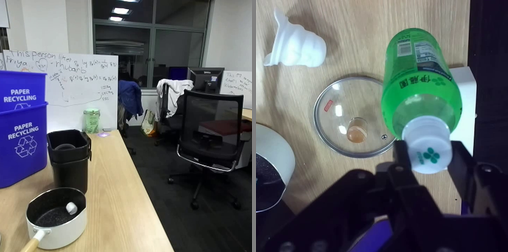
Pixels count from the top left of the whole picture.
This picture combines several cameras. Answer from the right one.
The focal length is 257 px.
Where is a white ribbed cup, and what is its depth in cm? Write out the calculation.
Pixel: (303, 45)
Edges: (275, 38), (326, 48)
Size in the image = √((326 − 275)² + (48 − 38)²) = 52 px
True size ≈ 7.4 cm
Distance from the camera = focal length × true size ÷ size in the image = 257 × 7.4 ÷ 52 = 36.6 cm
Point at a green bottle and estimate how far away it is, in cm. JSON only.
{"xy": [420, 66], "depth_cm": 19.1}
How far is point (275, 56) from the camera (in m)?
0.364
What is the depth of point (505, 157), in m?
1.515
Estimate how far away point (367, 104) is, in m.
0.472
